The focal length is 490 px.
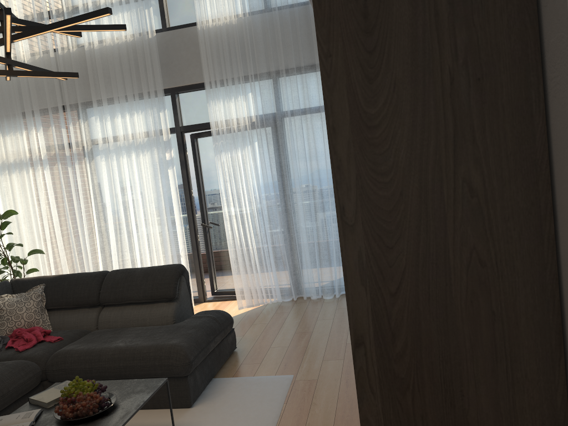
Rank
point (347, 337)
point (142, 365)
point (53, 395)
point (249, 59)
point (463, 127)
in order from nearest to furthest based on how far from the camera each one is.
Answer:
point (463, 127)
point (53, 395)
point (142, 365)
point (347, 337)
point (249, 59)

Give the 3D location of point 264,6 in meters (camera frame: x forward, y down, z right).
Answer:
(5.04, -2.11, -0.20)

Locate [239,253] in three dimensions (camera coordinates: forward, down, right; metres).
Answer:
(5.12, 0.42, -0.46)

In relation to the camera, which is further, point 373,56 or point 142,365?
point 142,365

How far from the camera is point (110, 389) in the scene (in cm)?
266

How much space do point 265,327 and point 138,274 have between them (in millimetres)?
1294

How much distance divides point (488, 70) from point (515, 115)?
8 cm

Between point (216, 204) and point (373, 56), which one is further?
point (216, 204)

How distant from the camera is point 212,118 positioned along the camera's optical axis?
523cm

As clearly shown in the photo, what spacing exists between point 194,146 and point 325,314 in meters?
2.52

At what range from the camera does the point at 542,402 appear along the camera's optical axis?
76 centimetres

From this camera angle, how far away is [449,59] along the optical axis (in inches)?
29.0

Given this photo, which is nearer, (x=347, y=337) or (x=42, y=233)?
(x=347, y=337)

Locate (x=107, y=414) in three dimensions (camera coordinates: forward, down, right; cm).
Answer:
(236, 97, -84)

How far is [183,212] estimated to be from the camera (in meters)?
5.77

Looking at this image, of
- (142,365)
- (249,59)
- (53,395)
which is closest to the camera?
(53,395)

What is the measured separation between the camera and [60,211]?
5.76 m

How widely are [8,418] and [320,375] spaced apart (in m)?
1.85

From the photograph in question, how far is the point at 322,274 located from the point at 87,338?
2.52 metres

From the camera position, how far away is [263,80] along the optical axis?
510cm

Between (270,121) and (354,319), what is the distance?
14.8ft

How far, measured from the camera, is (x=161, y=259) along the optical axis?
18.3ft

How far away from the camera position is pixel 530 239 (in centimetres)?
74
